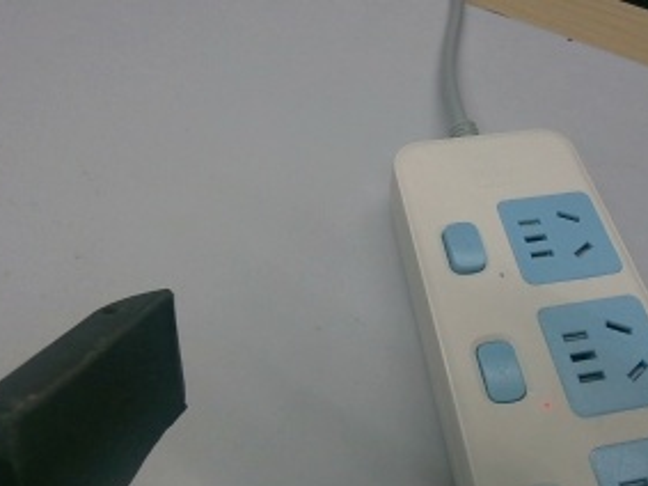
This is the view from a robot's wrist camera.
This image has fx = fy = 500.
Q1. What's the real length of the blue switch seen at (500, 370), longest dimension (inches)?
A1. around 0.7 inches

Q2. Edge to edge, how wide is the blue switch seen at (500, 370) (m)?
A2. around 0.011 metres

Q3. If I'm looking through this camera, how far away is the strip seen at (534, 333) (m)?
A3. around 0.149 metres

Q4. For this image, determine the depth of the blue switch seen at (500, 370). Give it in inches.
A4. around 5.6 inches

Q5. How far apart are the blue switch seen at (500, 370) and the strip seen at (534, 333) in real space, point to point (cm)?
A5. around 1.7 centimetres

